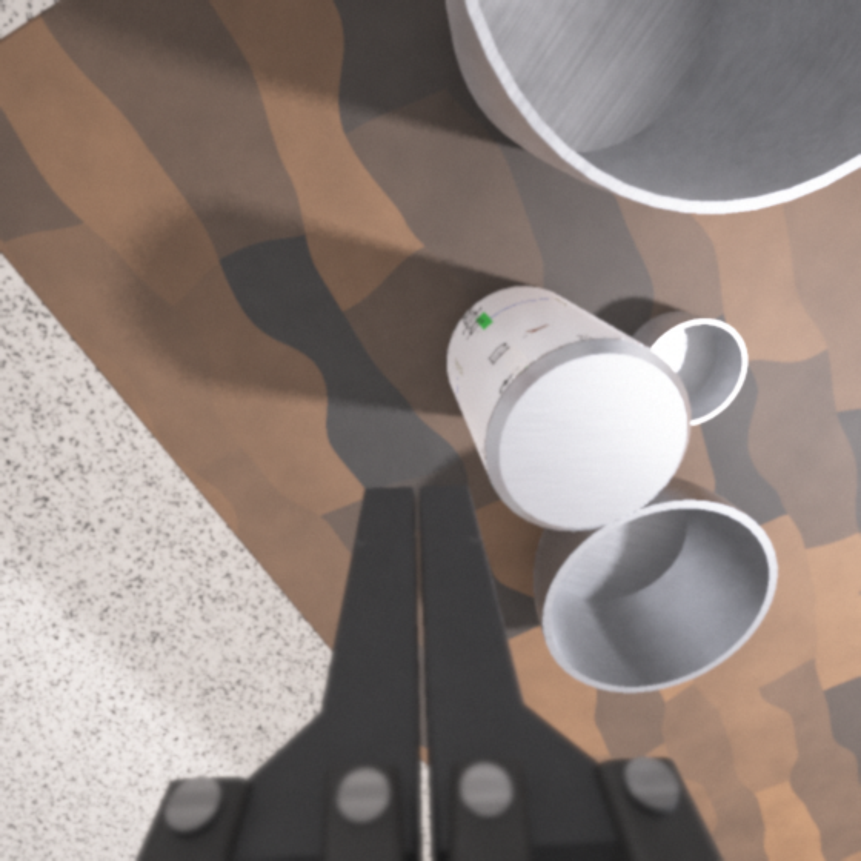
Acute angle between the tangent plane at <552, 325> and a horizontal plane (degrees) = 90
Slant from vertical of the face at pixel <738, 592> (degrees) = 7
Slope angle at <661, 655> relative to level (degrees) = 83
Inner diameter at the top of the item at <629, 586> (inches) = 4.7
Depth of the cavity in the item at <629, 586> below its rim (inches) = 2.2
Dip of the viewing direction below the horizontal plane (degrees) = 65
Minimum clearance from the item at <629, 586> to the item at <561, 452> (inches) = 1.5
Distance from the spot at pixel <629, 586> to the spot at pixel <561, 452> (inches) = 8.3
